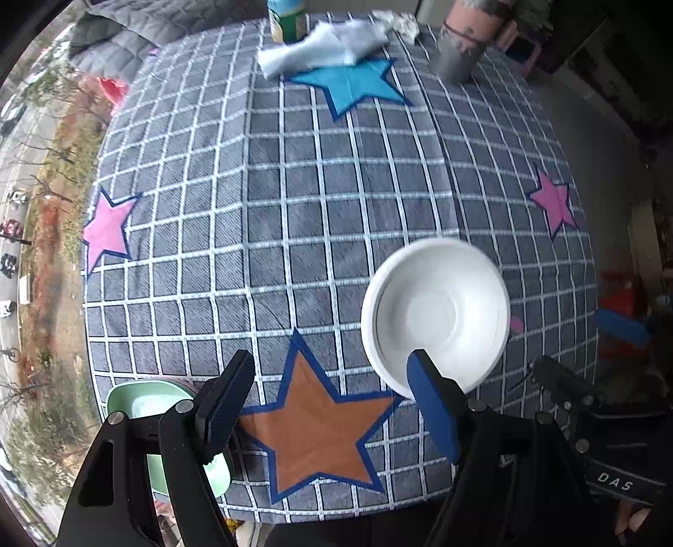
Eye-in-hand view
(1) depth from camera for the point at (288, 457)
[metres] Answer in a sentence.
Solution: From the lens, the point at (288, 457) is about 0.225 metres away.
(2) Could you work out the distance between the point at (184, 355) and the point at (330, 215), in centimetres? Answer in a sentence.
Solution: In the real scene, the point at (184, 355) and the point at (330, 215) are separated by 20.6 centimetres, point to point.
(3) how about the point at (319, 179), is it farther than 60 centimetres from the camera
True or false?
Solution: false
